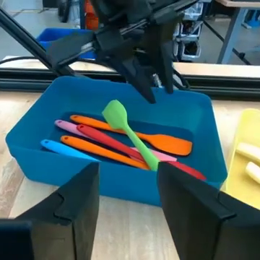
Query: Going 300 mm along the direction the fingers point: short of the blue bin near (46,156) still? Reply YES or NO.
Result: NO
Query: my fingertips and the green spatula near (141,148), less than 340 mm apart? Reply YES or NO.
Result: YES
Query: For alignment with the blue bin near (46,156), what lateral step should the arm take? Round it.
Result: 0.08 m left
